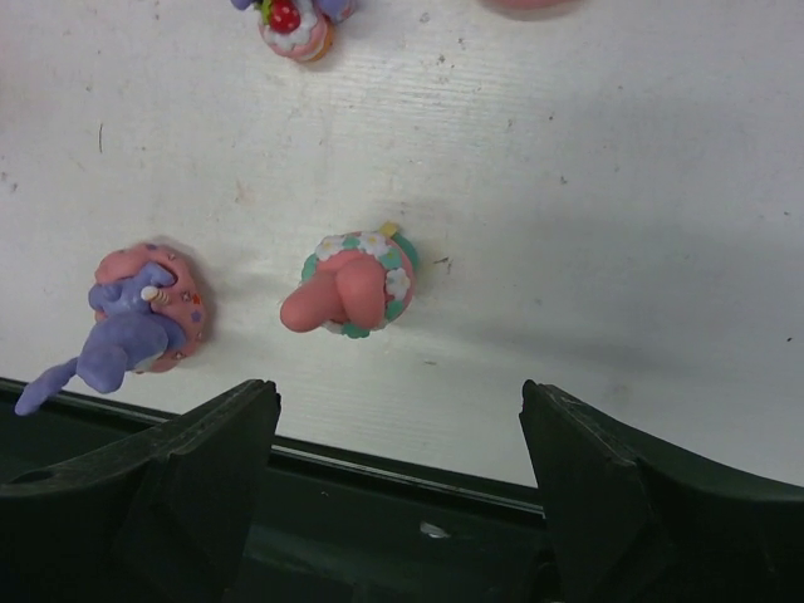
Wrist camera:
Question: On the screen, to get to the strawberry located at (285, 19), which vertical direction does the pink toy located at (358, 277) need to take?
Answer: up

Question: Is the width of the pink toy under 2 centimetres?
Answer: no

